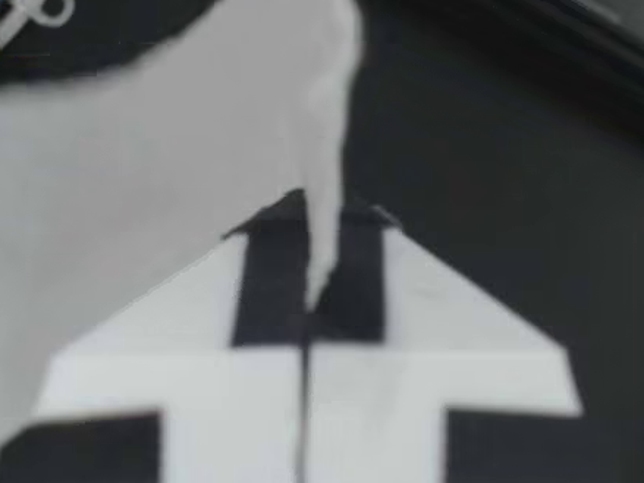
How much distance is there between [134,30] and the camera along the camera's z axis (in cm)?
34.9

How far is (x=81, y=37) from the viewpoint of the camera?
0.338 m

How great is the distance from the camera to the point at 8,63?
1.055 feet

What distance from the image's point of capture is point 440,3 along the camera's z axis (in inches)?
16.96

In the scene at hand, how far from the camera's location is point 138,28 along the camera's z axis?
1.149 feet
